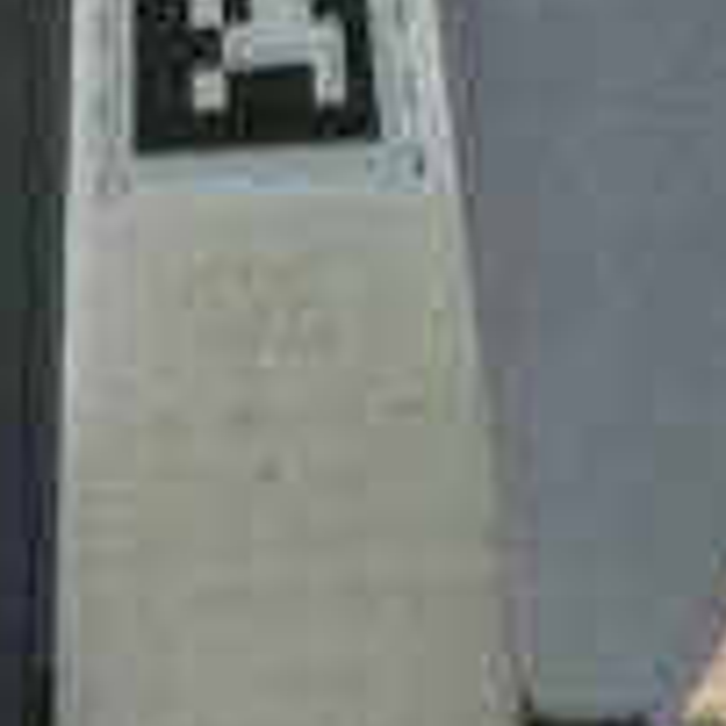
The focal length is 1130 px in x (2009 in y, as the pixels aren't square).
Question: How far apart are the spot at (25, 255) and the spot at (657, 686) in real space, point to point? Use inches. Answer in JSON.
Answer: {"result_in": 9.0}

Question: Quick one: the spot at (585, 449) nearer the lens than the spot at (485, 204)? Answer in JSON.
Answer: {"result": false}

Question: Is the gap between the camera and the spot at (593, 456) smaller than 5.5 inches? Answer in JSON.
Answer: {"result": false}

Question: Of the spot at (657, 686) and the spot at (614, 283), which lies nearer to the camera? Answer in JSON.
Answer: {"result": "spot at (614, 283)"}

Question: How far does the camera sit from the spot at (25, 255)? Use inches. Answer in JSON.
Answer: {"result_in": 10.4}

Question: distance from camera to the spot at (564, 312)? Use inches. Answer in JSON.
Answer: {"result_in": 11.8}

Question: Not the pixel distance, the real one: how far is the spot at (593, 456) from the spot at (564, 312)? Use inches. Answer in JSON.
Answer: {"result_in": 1.5}

Question: Say how far the spot at (485, 204) is from the spot at (585, 449). Use inches. Answer in JSON.
Answer: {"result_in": 2.7}

